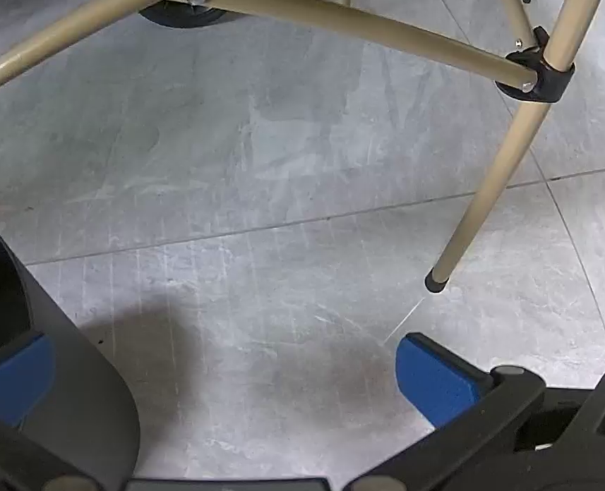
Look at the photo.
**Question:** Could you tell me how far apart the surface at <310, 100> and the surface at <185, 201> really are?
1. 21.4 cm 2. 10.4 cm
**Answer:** 1

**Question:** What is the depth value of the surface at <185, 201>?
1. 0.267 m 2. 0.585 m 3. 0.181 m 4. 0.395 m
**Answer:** 2

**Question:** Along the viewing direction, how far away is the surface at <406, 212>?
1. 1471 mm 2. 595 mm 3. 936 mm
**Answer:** 2

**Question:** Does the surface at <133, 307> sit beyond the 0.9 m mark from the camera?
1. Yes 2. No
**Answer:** 2

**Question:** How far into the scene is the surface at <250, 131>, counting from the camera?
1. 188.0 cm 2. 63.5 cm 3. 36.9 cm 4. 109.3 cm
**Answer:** 2

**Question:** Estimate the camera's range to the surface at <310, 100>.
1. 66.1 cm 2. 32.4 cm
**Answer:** 1

